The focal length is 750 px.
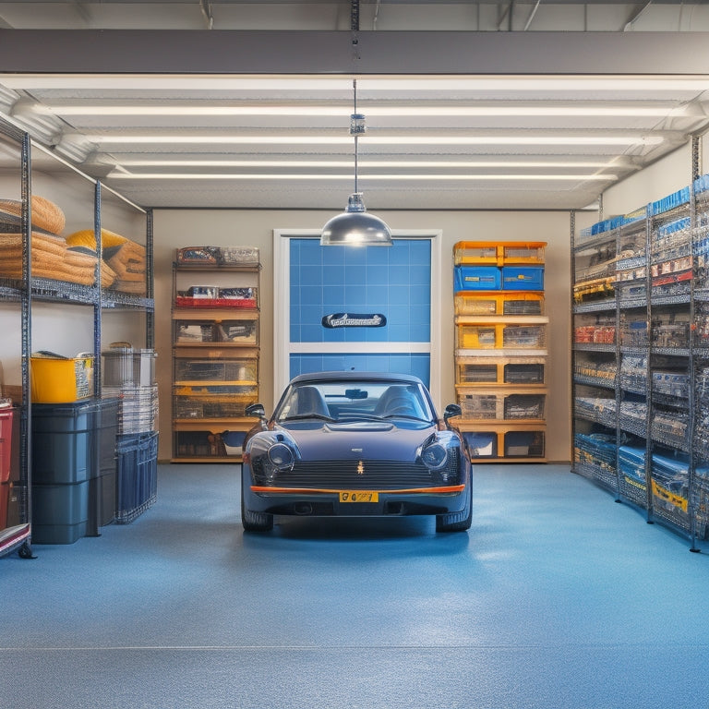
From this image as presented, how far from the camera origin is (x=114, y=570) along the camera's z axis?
4.72 metres

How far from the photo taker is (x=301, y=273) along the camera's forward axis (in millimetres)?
9445

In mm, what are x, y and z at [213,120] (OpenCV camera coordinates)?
(-1145, -1904, 6133)

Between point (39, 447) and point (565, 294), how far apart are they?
21.8ft

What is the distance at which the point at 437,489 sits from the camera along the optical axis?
207 inches

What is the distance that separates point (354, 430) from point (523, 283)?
14.3 feet

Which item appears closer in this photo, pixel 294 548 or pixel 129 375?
pixel 294 548

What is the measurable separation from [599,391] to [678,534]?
10.1 ft

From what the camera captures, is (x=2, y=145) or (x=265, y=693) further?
(x=2, y=145)

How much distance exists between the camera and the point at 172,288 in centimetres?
939

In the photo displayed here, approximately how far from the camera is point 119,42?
4422mm

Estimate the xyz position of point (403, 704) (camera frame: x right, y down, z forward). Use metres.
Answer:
(0.19, 1.32, 2.84)

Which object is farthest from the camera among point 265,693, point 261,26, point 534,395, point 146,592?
point 534,395

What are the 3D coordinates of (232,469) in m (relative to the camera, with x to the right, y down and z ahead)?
(-1.44, 1.35, 8.87)

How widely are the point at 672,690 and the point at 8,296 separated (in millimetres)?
4351

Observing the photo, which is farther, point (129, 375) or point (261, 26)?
point (129, 375)

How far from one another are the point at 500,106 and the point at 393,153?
1522 millimetres

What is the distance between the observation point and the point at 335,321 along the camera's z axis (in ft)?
30.8

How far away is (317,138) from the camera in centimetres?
652

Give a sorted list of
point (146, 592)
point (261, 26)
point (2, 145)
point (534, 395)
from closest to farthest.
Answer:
point (146, 592) < point (261, 26) < point (2, 145) < point (534, 395)

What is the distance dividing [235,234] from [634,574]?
6.48m

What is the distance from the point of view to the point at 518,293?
915 centimetres

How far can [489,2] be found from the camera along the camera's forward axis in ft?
17.0
